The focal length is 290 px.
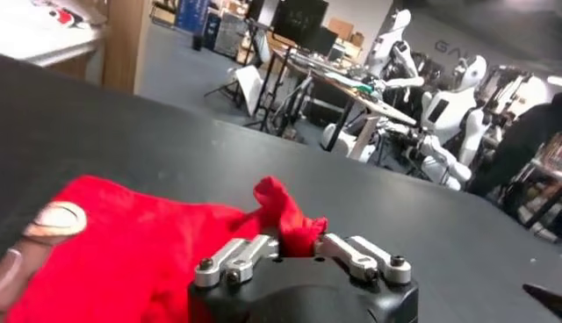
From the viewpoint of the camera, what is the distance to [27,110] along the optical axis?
0.36 meters

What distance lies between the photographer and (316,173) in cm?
52.7

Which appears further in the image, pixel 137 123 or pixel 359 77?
pixel 359 77

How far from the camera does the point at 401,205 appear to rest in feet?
1.77

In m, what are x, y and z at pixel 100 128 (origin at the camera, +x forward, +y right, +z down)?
(0.391, -0.247, -0.046)

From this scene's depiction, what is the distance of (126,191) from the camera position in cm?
28.0

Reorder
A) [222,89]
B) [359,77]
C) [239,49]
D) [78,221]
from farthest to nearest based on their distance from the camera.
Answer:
1. [239,49]
2. [222,89]
3. [359,77]
4. [78,221]

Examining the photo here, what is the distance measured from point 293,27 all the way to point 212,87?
6.038 feet

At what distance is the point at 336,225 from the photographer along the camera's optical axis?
401mm

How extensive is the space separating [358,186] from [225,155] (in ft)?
0.85

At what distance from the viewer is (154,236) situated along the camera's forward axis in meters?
0.26

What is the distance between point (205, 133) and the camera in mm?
494

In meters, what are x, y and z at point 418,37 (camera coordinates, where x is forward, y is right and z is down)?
(6.700, 3.216, -2.921)

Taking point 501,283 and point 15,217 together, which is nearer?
point 15,217

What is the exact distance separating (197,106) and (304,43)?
1.33 metres

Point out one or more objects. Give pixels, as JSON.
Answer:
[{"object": "shirt", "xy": [283, 211]}]

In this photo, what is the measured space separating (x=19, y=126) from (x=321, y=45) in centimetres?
390.9

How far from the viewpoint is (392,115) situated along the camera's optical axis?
160.0 centimetres
